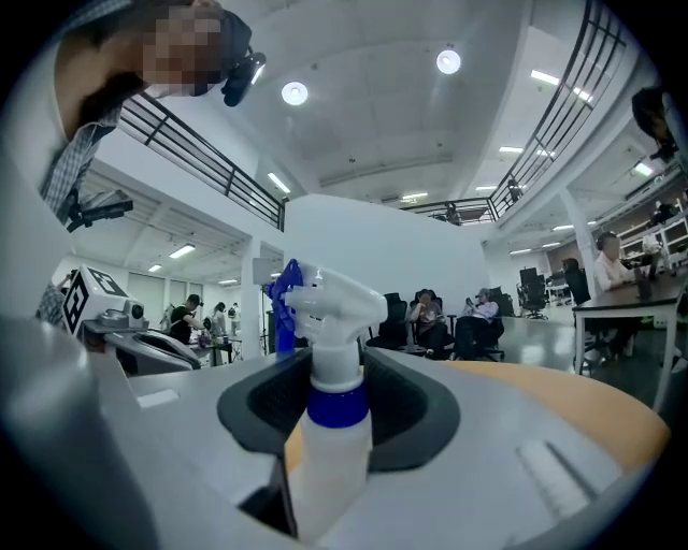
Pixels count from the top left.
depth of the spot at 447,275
approx. 82.6 in
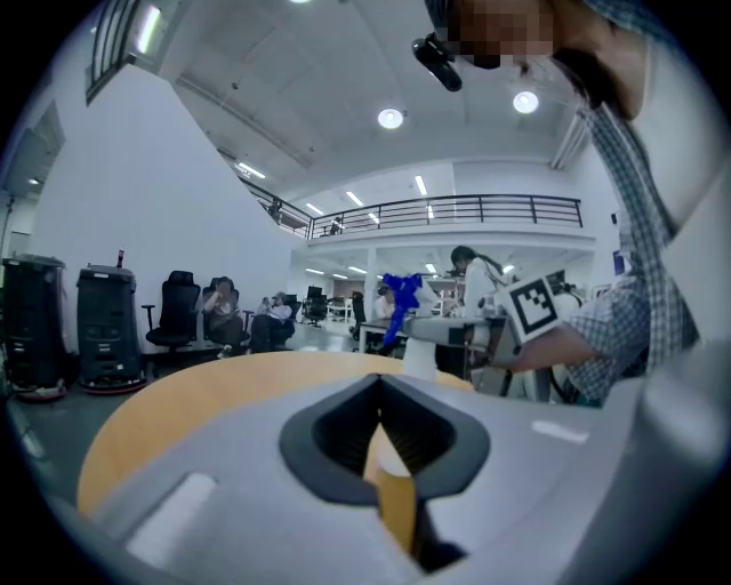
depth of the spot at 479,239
approx. 106.0 in
